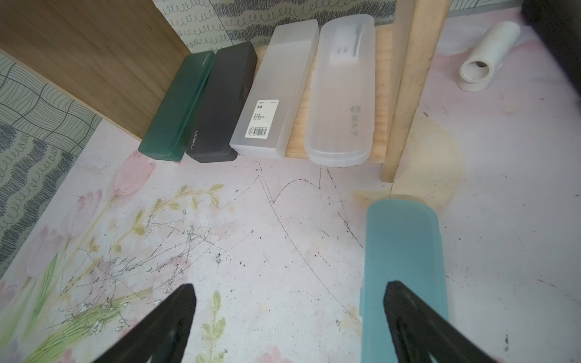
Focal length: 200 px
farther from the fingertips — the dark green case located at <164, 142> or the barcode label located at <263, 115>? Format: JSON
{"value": "dark green case"}
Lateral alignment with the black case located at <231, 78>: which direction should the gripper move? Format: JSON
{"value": "left"}
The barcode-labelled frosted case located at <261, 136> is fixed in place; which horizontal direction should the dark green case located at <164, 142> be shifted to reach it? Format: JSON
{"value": "right"}
